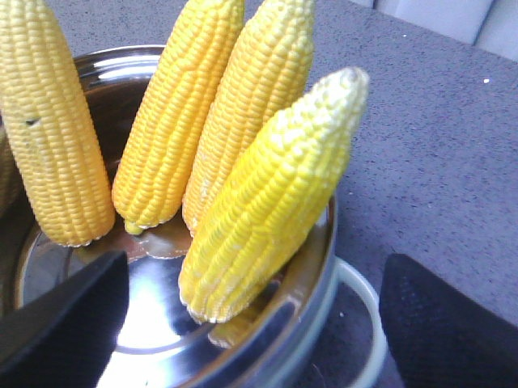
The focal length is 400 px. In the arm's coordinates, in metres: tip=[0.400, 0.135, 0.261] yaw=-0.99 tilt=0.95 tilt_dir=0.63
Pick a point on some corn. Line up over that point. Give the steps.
Corn: at (279, 186)
Spot straight below the gripper: (271, 334)
Error right in the picture ≈ 0.006 m
Error up in the picture ≈ 0.045 m
Picture right, in the arm's axes = (cos(yaw), sin(yaw)) = (cos(-0.99), sin(-0.99)) = (0.549, -0.836)
Picture up, in the arm's axes = (-sin(yaw), cos(yaw)) = (0.836, 0.549)
Move = error right × picture right + error up × picture up = 0.006 × (0.549, -0.836) + 0.045 × (0.836, 0.549) = (0.041, 0.020) m
New position = tip + move = (0.400, 0.135) + (0.041, 0.020) = (0.441, 0.155) m
Length of the move = √(0.041² + 0.020²) = 0.046 m
Lined up to begin with (within 0.02 m)? 0.046 ≥ 0.02, so no
